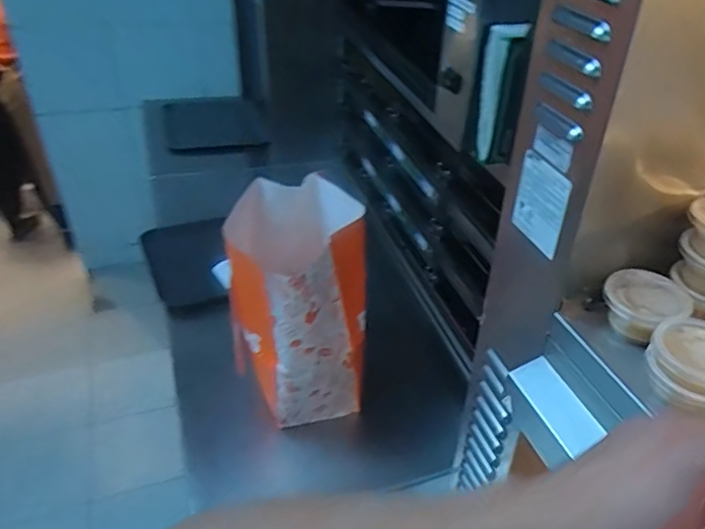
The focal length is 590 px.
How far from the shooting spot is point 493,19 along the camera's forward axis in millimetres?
764

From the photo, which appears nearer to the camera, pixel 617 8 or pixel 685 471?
pixel 685 471

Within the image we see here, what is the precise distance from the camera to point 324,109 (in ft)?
5.27

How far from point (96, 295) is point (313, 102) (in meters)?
1.39

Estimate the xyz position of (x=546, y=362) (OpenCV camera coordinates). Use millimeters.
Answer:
(184, 93, 537)

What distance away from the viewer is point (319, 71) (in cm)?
153.0

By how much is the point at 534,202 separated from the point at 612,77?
0.14m

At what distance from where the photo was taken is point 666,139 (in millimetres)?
558

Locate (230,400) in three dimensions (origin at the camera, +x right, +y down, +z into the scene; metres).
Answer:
(-0.184, 0.212, 0.947)

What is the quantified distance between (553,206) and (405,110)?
2.626ft

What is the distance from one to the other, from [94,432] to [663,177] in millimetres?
1815

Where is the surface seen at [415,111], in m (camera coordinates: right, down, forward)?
(0.135, -0.317, 1.231)

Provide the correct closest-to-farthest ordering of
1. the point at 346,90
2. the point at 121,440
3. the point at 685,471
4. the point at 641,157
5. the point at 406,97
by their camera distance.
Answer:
the point at 685,471, the point at 641,157, the point at 406,97, the point at 346,90, the point at 121,440

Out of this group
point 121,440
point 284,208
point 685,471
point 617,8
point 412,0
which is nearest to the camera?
point 685,471

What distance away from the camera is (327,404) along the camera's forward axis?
0.95m

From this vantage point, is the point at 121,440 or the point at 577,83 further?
the point at 121,440

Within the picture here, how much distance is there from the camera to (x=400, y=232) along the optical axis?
129.1 cm

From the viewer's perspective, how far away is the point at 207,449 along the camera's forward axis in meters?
0.97

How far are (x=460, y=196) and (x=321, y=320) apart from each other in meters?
0.39

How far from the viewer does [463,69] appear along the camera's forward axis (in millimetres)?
823

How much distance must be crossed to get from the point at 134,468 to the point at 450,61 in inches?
59.06

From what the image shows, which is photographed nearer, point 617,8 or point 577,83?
point 617,8

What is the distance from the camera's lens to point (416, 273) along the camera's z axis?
4.059ft
